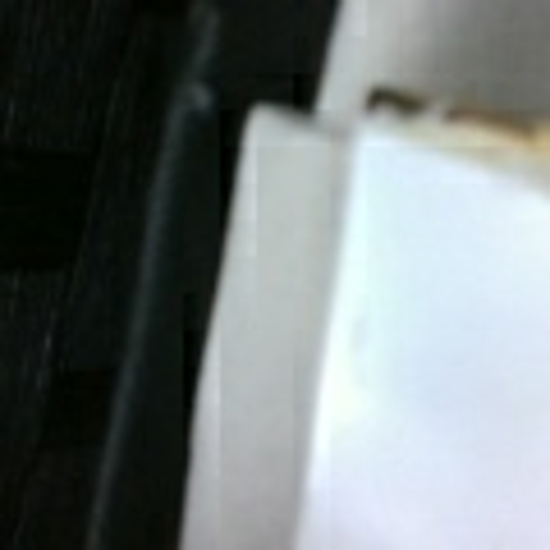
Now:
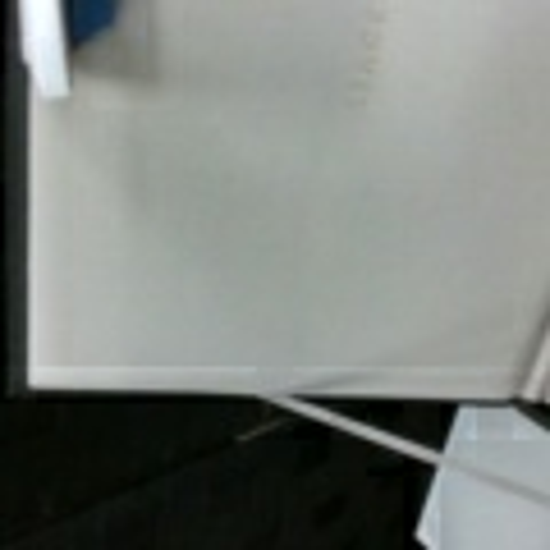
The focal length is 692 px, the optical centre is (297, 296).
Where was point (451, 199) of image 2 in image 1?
out of view
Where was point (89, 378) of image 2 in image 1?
out of view
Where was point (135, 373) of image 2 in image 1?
out of view
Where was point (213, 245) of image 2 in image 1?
out of view
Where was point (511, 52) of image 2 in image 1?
out of view
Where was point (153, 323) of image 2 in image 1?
out of view
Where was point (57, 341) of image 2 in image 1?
out of view
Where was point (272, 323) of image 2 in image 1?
out of view
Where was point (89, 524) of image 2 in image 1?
out of view
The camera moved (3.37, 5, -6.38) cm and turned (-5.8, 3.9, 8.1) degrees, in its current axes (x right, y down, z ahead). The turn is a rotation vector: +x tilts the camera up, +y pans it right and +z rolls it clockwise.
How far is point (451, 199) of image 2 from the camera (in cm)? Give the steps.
Same point in image 1: out of view, so can't triangulate
Depth ~ 20.1 cm
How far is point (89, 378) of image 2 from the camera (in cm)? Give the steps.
Same point in image 1: out of view, so can't triangulate
Depth ~ 21.5 cm
